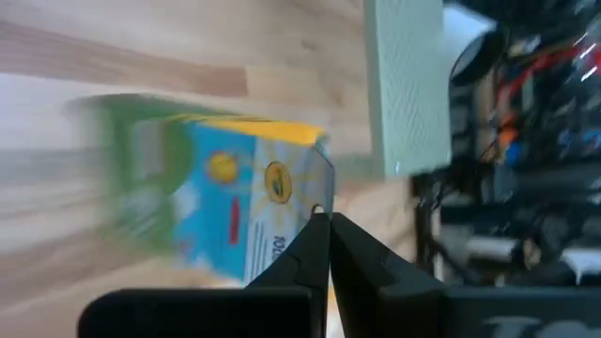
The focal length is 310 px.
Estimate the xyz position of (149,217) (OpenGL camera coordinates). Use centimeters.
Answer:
(-11.7, -3.5, -23.1)

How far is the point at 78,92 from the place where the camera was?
0.197 m

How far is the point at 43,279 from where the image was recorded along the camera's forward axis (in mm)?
181

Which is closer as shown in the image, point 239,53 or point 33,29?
point 33,29

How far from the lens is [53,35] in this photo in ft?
0.616

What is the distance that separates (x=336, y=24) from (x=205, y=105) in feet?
0.923

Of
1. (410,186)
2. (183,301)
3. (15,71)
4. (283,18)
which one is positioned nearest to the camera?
(183,301)

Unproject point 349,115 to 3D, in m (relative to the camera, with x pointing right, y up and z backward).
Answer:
(0.074, 0.088, -0.479)

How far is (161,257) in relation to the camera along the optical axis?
0.237 metres

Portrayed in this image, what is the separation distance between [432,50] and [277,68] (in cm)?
18.7

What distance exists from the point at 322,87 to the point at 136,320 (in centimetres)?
41.1

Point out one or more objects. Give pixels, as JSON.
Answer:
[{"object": "packet", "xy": [315, 192]}]

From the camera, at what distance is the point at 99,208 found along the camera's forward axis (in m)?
0.204

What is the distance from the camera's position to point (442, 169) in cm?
65.6

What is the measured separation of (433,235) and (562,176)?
0.266 meters

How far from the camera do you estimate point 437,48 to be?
38.1 centimetres

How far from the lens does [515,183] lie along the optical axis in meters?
0.584

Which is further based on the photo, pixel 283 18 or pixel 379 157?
pixel 283 18
